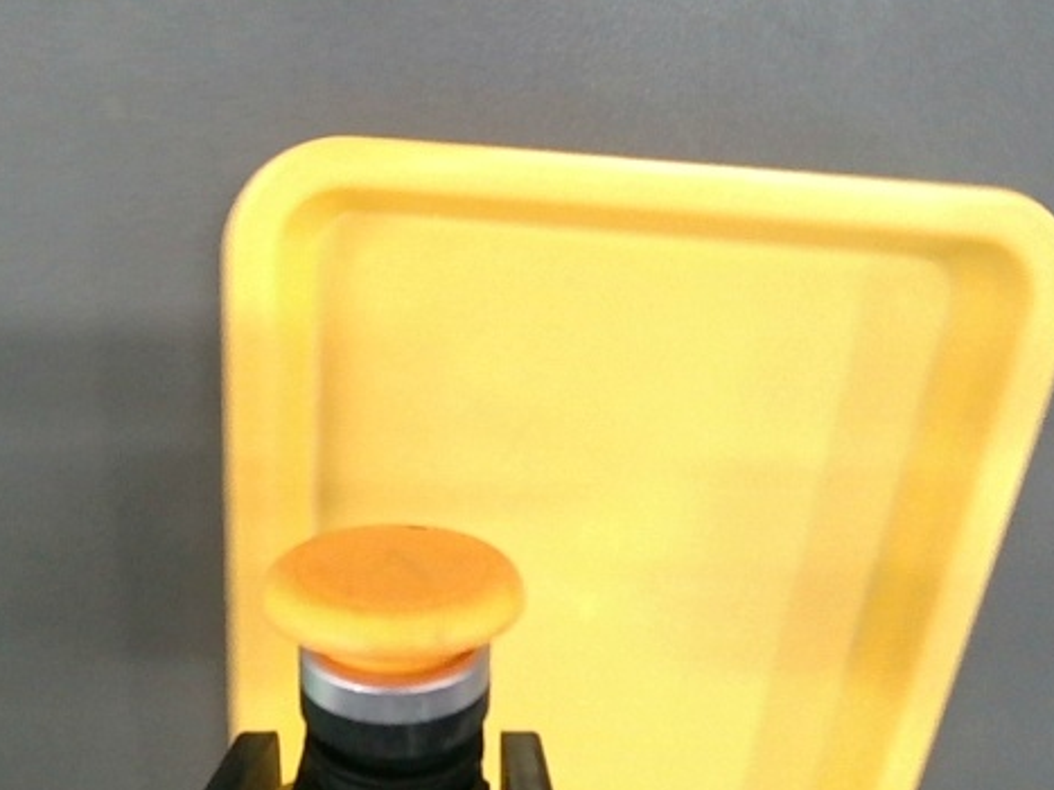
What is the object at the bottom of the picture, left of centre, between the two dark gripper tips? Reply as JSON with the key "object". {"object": "an orange, mushroom-shaped cap with a silver ring on a black base"}
Of the button at pixel (x=393, y=617) and the yellow tray at pixel (x=714, y=391), which one is farther from the camera? Format: JSON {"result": "yellow tray"}
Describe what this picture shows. A robot gripper's camera looks down at an empty yellow tray on a dark grey surface, with an orange-topped black object between the gripper's tips.
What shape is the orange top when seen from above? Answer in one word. Round
